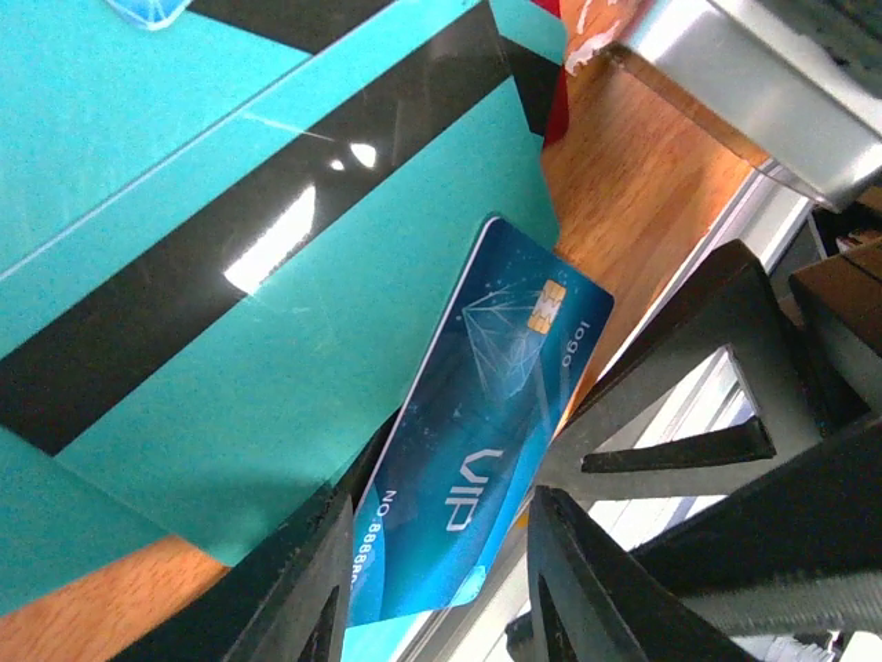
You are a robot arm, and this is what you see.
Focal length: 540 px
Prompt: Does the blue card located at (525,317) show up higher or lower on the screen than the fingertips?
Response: Higher.

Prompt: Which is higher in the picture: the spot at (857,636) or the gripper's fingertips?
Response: The gripper's fingertips.

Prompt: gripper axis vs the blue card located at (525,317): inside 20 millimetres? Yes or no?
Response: No.

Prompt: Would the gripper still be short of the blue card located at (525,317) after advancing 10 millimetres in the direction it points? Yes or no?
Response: Yes.

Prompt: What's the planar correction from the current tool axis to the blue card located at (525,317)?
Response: 17 millimetres to the right and 25 millimetres up.

